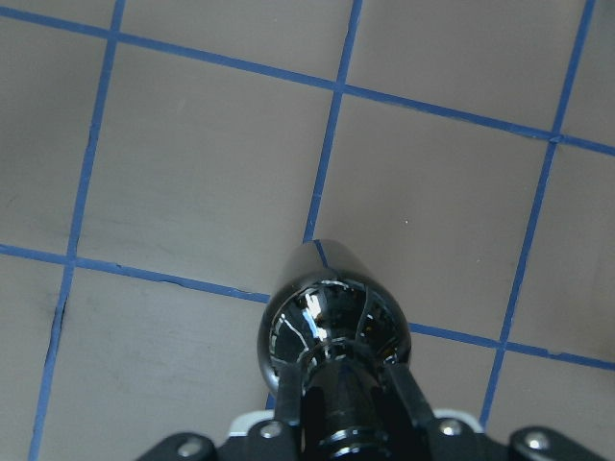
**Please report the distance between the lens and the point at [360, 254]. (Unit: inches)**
19.2 inches.

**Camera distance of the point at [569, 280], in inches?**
19.7 inches.

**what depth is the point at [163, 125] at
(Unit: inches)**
18.4 inches.

